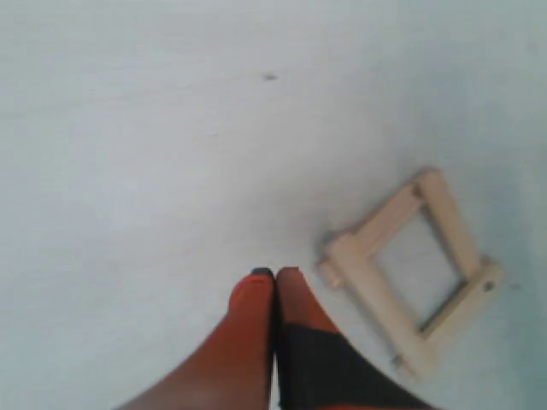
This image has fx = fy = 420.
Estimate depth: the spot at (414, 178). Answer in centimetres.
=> 28.8cm
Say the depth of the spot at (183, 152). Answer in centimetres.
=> 21.5cm
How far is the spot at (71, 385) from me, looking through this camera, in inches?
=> 7.6in
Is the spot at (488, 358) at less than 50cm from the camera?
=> Yes
